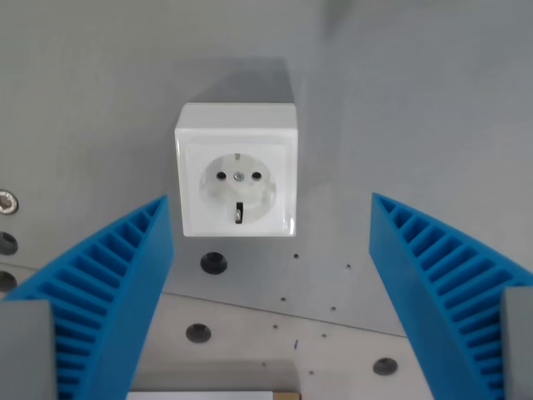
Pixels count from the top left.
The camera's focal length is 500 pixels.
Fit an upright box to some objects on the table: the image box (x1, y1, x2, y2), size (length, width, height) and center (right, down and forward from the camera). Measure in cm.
white power socket: [175, 103, 298, 237]; [6.1, 6.0, 4.8]; [-1.5, -1.9, 27.7] cm

